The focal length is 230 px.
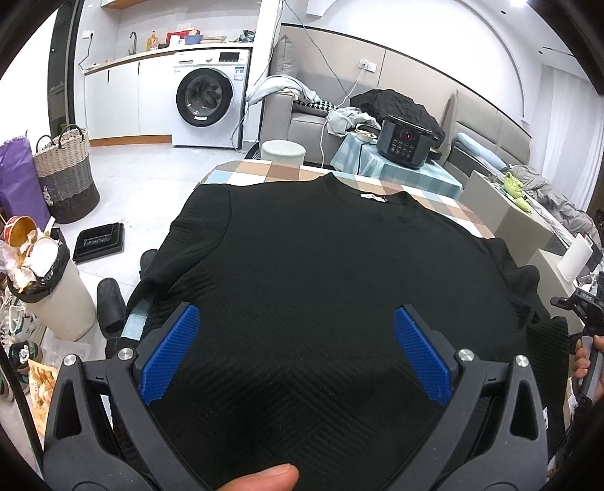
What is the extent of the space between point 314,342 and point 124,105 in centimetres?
276.7

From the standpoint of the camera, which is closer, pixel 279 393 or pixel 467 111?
pixel 279 393

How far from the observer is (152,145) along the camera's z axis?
2096 mm

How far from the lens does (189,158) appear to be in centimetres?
193.6

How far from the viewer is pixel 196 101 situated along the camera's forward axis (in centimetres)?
167.4

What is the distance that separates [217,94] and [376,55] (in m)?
1.726

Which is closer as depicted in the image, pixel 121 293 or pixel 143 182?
pixel 121 293

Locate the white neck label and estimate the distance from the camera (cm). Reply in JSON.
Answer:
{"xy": [374, 196], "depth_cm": 57.5}

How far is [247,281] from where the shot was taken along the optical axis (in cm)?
28.5

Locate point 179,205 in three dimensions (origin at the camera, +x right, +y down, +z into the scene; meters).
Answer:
(-0.749, -0.235, 1.375)

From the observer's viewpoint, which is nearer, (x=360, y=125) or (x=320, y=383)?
(x=320, y=383)

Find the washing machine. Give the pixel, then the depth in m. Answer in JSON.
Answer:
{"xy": [210, 102], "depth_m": 1.691}

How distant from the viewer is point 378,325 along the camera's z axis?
27.0 centimetres

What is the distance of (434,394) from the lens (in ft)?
0.200

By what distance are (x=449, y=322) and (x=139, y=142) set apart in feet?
9.518

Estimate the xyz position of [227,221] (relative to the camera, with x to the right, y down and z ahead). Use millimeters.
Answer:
(-112, -33, 374)

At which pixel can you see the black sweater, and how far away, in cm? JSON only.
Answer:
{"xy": [325, 287], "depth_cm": 30.5}

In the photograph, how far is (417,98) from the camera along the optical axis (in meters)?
2.079

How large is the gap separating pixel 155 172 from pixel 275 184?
1.687 metres

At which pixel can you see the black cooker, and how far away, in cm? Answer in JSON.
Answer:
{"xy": [406, 145], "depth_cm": 118.5}

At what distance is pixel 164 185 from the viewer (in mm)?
1528
